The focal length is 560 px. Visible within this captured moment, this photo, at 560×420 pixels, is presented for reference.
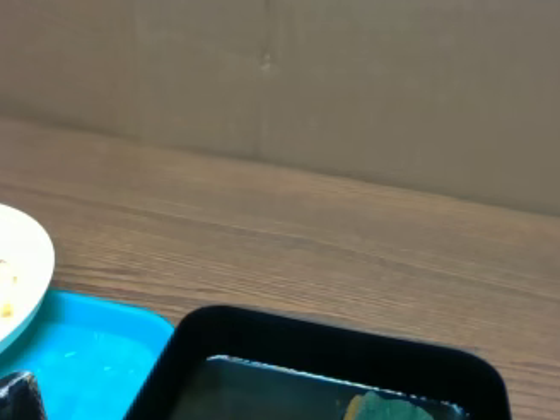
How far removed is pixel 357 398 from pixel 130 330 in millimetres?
155

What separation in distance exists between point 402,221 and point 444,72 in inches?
6.31

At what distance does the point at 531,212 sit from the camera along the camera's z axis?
1.978 ft

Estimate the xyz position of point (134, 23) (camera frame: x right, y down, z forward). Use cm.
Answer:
(-16.3, -21.0, 62.4)

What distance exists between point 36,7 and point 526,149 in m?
0.577

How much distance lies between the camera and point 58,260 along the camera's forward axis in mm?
450

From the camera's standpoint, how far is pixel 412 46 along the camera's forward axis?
1.838 ft

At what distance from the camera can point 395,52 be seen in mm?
566

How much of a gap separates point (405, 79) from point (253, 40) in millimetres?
169

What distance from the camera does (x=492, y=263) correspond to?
1.635 feet

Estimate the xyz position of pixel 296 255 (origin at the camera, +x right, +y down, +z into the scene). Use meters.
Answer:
(0.015, 0.039, 0.484)

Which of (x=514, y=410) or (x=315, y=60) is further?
(x=315, y=60)

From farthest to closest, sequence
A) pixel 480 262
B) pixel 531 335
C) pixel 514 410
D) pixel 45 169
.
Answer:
pixel 45 169 → pixel 480 262 → pixel 531 335 → pixel 514 410

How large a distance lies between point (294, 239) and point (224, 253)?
68mm

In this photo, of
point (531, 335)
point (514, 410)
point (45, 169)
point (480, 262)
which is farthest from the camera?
point (45, 169)

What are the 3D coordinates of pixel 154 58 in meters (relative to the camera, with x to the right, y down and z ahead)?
(-0.143, -0.174, 0.638)

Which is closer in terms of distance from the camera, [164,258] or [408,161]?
[164,258]

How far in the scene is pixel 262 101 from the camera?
629mm

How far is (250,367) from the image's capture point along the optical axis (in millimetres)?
349

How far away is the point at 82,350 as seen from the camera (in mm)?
355

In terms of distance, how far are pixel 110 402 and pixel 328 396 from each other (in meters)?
0.126

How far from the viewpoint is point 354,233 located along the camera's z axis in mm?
529

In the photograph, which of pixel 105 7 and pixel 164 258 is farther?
pixel 105 7
